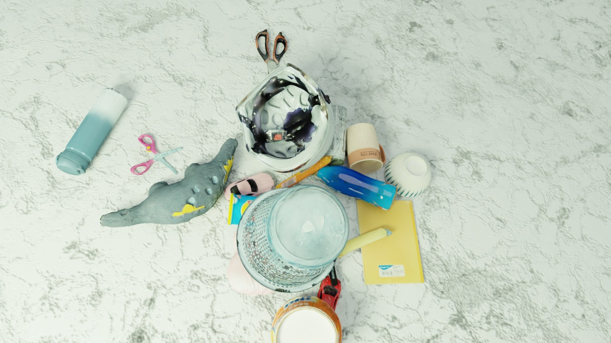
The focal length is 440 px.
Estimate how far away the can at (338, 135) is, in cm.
109.1
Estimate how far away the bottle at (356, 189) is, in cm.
105.9
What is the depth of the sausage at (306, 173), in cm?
104.6
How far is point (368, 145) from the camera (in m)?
1.065
